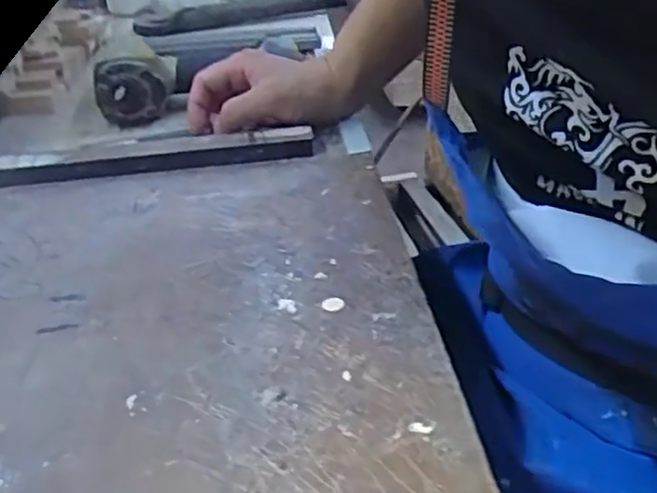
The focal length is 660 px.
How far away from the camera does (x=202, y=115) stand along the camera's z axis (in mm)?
575

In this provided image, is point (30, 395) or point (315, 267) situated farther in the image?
point (315, 267)

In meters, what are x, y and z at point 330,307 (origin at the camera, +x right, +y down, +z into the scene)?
(0.001, 0.034, 0.377)

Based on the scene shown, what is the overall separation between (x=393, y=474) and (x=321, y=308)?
11.7cm

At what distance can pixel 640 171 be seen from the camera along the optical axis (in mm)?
285

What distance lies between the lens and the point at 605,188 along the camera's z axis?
0.32 m

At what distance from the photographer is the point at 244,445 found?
0.29 meters

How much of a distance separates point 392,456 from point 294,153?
299 millimetres

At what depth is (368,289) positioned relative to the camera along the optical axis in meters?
0.39

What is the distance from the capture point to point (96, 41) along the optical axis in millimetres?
756

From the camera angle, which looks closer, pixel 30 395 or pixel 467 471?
pixel 467 471

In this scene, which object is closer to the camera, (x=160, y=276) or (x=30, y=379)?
(x=30, y=379)

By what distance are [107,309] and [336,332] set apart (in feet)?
0.43

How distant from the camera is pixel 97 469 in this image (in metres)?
0.29

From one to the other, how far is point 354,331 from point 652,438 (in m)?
0.16

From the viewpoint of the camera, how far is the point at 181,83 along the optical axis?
63.5 cm

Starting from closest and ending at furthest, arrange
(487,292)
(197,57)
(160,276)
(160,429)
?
1. (160,429)
2. (160,276)
3. (487,292)
4. (197,57)

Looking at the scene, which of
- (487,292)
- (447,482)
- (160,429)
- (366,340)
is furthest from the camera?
(487,292)

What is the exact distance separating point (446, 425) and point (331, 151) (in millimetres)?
290

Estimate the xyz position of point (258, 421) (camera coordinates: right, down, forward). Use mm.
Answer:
(-32, 81, 306)

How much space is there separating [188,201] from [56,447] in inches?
8.75

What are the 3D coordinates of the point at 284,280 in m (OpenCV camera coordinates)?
(-0.026, 0.020, 0.397)

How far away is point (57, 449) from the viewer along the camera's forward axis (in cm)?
29.8
